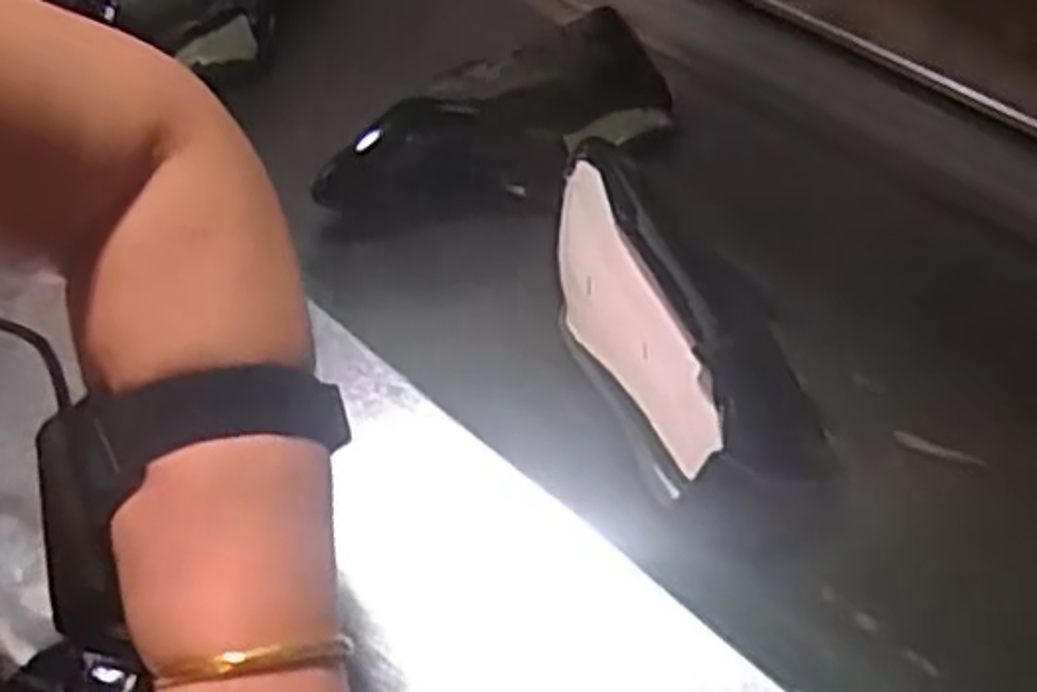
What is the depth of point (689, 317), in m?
0.607
